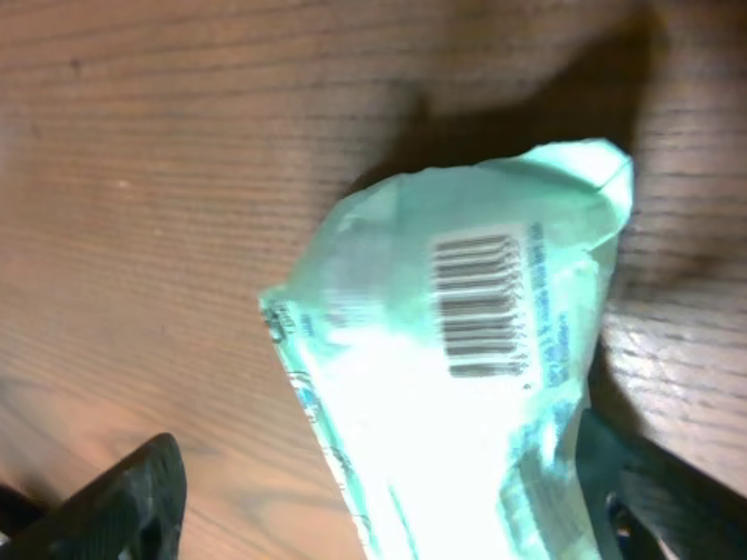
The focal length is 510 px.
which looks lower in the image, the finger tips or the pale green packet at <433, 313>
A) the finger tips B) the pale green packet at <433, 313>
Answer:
A
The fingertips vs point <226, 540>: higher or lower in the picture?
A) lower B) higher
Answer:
B
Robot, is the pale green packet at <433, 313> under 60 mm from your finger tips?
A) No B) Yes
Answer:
B
